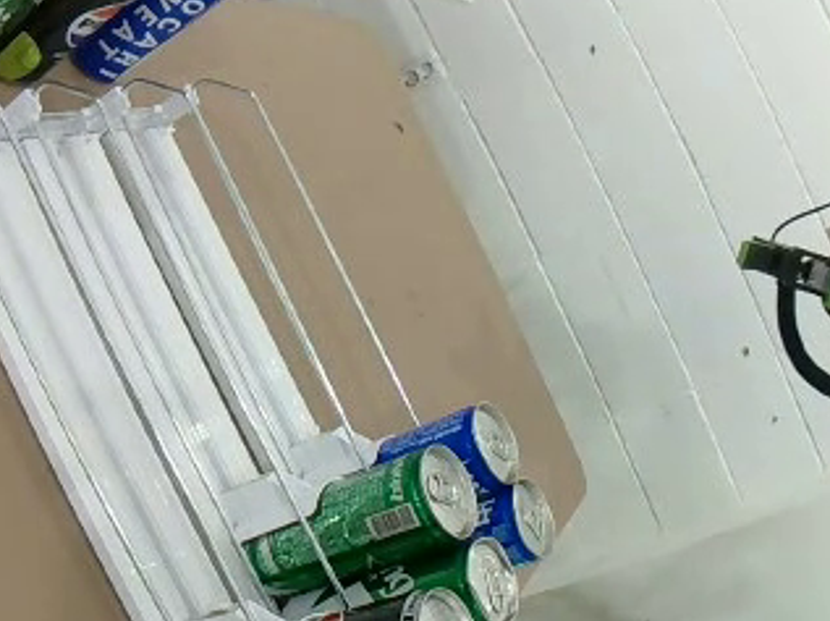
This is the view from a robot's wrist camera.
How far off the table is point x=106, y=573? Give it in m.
~0.000m

